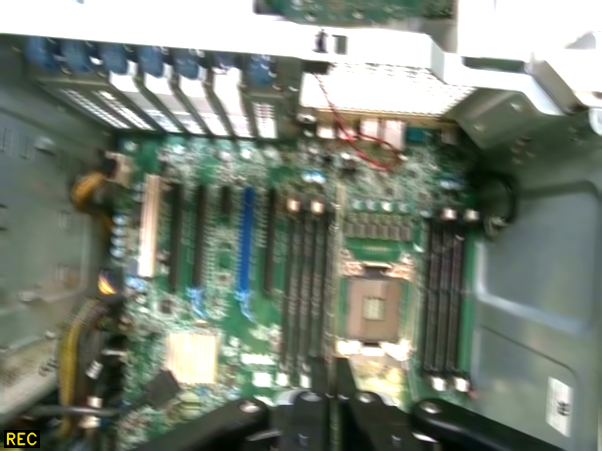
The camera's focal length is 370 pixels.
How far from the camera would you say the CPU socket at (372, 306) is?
0.331 m
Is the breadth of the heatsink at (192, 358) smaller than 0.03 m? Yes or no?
no
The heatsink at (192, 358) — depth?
0.317 m
